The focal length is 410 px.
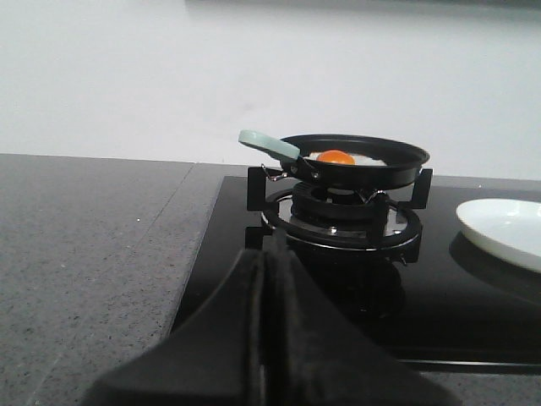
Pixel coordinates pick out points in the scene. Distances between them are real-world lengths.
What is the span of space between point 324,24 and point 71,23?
1.308ft

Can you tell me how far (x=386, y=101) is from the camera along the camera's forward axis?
0.707 m

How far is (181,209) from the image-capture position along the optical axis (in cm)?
49.5

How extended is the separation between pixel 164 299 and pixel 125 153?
467 millimetres

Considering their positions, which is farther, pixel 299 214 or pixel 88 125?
pixel 88 125

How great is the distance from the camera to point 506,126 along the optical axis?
2.383 feet

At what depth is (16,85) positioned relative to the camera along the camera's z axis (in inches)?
26.83

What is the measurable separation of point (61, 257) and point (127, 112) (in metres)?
0.388

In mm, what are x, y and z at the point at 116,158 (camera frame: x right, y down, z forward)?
(-269, -44, 722)

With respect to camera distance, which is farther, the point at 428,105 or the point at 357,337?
the point at 428,105

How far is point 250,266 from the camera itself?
0.110 m

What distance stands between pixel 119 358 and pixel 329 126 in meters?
0.545

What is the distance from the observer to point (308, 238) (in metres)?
0.402

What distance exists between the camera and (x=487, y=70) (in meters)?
0.700

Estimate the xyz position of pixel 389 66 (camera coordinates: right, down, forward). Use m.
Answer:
(0.196, -0.195, 0.690)

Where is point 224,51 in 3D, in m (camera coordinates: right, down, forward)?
(-0.076, -0.216, 0.675)

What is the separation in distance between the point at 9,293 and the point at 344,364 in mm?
319

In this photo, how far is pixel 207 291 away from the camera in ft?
1.040

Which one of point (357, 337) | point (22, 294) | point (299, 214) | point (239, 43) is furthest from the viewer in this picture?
point (239, 43)

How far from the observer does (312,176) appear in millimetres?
392

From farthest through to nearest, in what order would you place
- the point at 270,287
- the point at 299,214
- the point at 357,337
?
the point at 299,214, the point at 270,287, the point at 357,337

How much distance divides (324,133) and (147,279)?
0.460 m
